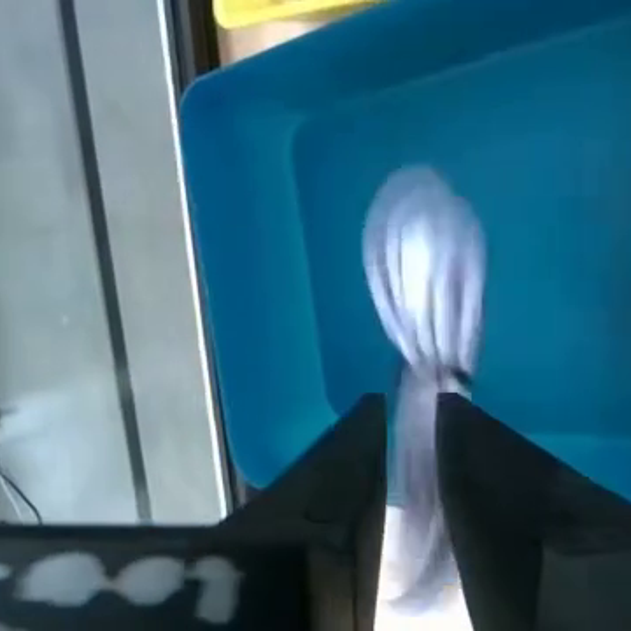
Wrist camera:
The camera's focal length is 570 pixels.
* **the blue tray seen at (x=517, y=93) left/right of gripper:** Right.
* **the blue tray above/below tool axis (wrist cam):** Up 2.5 inches.
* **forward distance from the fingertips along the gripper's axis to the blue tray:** 6.1 inches.
